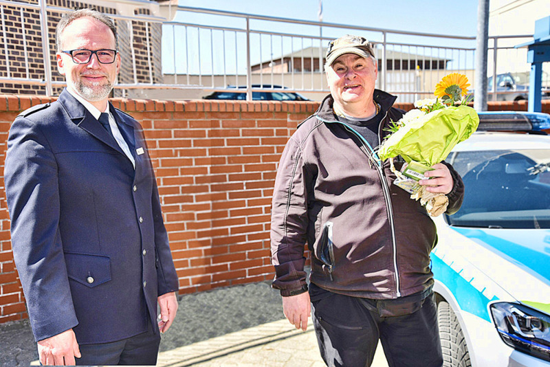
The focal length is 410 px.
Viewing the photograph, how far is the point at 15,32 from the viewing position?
4.82 meters

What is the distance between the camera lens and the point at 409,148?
1661 millimetres

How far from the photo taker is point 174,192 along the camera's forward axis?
397cm

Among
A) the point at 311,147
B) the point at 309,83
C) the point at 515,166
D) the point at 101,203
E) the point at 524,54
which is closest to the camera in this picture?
the point at 101,203

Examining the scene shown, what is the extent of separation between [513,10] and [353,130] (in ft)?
69.9

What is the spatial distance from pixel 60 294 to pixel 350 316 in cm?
115

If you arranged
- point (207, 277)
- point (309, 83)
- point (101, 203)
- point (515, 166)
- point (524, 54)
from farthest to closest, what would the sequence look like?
point (524, 54), point (309, 83), point (207, 277), point (515, 166), point (101, 203)

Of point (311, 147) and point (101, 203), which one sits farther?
point (311, 147)

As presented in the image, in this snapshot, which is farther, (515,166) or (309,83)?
(309,83)

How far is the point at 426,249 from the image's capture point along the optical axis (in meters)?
1.88

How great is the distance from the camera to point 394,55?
5.43 m

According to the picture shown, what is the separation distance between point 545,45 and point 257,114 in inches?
167

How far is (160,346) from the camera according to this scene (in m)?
3.23

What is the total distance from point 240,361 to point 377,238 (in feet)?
5.60

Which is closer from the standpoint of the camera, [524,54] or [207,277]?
[207,277]

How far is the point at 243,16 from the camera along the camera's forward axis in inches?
175

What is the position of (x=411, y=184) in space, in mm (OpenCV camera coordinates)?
(570, 4, 1733)

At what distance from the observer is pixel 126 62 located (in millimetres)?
7953

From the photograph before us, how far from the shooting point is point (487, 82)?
4.96m

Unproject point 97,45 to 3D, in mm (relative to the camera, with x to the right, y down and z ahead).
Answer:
(-713, -558, 1671)

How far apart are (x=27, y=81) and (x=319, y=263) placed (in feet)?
10.7

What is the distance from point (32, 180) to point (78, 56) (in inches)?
21.6

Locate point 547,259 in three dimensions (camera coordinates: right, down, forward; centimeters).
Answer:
(136, 38, 207)
